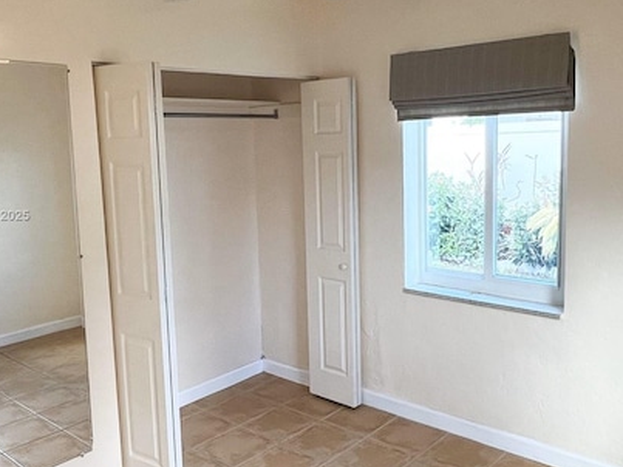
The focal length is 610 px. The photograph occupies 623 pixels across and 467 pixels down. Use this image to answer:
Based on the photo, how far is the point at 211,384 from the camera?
13.6ft

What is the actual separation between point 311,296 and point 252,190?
873 millimetres

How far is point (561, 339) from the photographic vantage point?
9.79ft

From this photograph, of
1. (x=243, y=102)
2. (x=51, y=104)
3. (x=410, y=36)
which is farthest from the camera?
(x=243, y=102)

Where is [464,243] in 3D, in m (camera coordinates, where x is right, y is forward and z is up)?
(0.86, 3.44, -0.06)

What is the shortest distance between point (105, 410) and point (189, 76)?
2.05 meters

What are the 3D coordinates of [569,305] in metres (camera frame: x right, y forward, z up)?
(1.24, 2.94, -0.34)

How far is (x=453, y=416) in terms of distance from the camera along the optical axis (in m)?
3.46

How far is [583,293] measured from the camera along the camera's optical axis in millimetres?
2883

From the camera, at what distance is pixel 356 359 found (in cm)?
379

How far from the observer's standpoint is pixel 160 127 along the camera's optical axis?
2616mm

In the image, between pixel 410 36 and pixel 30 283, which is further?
pixel 410 36

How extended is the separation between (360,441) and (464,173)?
1.59 meters

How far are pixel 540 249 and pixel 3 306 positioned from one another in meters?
2.52

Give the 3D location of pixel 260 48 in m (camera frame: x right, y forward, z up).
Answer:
(-0.29, 3.46, 1.05)

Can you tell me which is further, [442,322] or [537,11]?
[442,322]

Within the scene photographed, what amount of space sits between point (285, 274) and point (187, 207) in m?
0.83

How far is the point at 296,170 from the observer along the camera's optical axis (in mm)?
4040

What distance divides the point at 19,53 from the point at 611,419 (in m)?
3.07

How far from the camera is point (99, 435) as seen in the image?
9.43 feet

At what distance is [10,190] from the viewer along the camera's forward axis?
255 centimetres

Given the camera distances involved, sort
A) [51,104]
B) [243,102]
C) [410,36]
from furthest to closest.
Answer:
[243,102]
[410,36]
[51,104]

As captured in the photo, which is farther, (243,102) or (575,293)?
(243,102)
